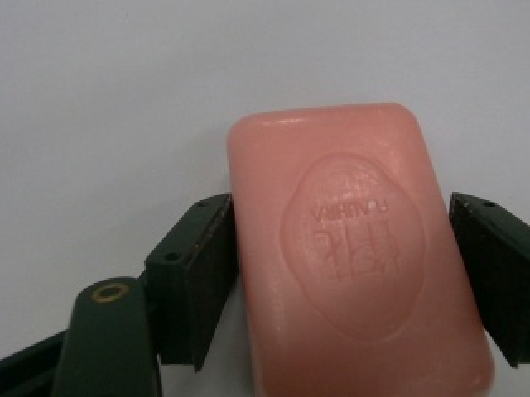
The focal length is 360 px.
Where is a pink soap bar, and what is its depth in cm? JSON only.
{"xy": [366, 328], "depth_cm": 6.8}
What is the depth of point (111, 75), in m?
0.125
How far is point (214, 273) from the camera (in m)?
0.077
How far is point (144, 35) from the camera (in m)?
0.132
